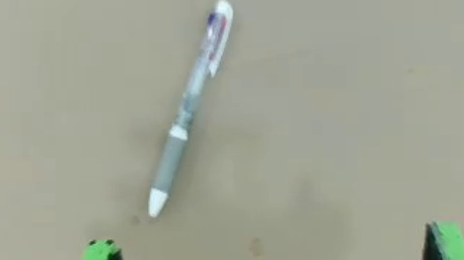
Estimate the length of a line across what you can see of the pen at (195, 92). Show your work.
Physical span ≈ 14.4 cm
Opposite edges: (153, 217), (227, 1)
Span in pixels = √((227 − 153)² + (217 − 1)²) = 228 px
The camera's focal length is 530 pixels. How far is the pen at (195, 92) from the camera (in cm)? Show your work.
Depth = focal length × physical span / span in pixels = 530 × 14.4 / 228 = 33.5 cm
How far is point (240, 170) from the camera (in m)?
0.328
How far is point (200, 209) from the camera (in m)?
0.320
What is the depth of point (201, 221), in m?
0.319
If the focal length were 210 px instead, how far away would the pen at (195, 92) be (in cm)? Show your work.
Depth = focal length × physical span / span in pixels = 210 × 14.4 / 228 = 13.3 cm
